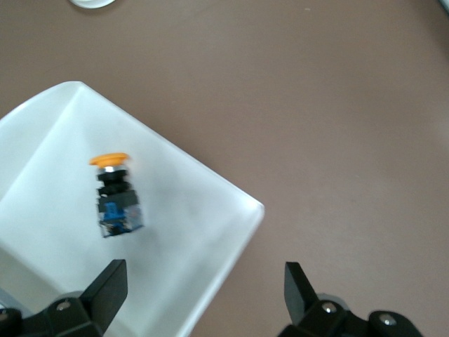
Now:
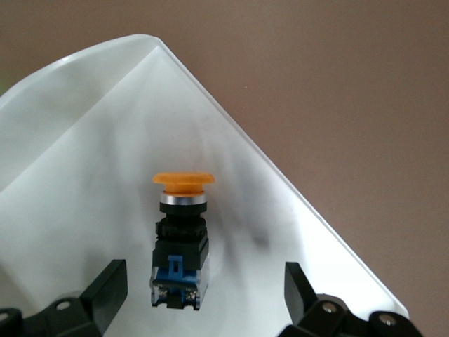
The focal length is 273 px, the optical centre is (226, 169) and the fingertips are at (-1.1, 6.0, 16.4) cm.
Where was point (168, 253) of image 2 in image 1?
[105, 202]
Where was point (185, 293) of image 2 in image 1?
[121, 224]
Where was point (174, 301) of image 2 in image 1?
[116, 231]
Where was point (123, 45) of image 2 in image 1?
[56, 91]
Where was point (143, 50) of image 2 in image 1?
[71, 91]
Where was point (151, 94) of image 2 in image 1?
[84, 117]
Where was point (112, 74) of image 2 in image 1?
[55, 110]
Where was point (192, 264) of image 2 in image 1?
[121, 205]
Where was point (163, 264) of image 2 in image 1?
[104, 210]
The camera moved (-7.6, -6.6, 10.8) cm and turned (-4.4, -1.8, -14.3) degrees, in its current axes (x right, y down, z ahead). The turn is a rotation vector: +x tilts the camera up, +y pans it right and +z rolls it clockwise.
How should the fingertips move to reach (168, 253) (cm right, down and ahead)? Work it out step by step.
In image 1: (105, 202)
Lens distortion: small
With the camera's turn undone = (105, 202) rotated by (4.4, 1.8, 14.3) degrees = (114, 151)
Parallax in y = 151 - 253 = -102 px
Pixels from centre = 151 - 169 = -18 px
Depth = (focal length * move down - pixels from centre * move ahead) / parallax = (273 * (-6.6) - (-18) * 10.8) / (-102) = (-1801.8 - (-194.4)) / (-102) = -1607.4 / (-102) = 15.8 cm
Right of the camera = (x - centre x) * depth / focal length = (168 - 226) * 15.8 / 273 = -3.4 cm
Down from the camera = (y - centre y) * depth / focal length = (253 - 169) * 15.8 / 273 = 4.9 cm
From the fingertips = (right, down, depth) - fingertips = (-3.4, 4.9, 15.8) - (-1.1, 6.0, 16.4) = (-2.3, -1.1, -0.6) cm
Between the fingers? maybe
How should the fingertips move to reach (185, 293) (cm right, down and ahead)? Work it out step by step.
In image 1: (121, 224)
Lens distortion: small
With the camera's turn undone = (121, 224) rotated by (4.4, 1.8, 14.3) degrees = (124, 176)
Parallax in y = 176 - 293 = -117 px
Pixels from centre = 176 - 169 = 7 px
Depth = (focal length * move down - pixels from centre * move ahead) / parallax = (273 * (-6.6) - 7 * 10.8) / (-117) = (-1801.8 - 75.6) / (-117) = -1877.4 / (-117) = 16.0 cm
Right of the camera = (x - centre x) * depth / focal length = (185 - 226) * 16.0 / 273 = -2.4 cm
Down from the camera = (y - centre y) * depth / focal length = (293 - 169) * 16.0 / 273 = 7.3 cm
From the fingertips = (right, down, depth) - fingertips = (-2.4, 7.3, 16.0) - (-1.1, 6.0, 16.4) = (-1.3, 1.3, -0.4) cm
Between the fingers? maybe
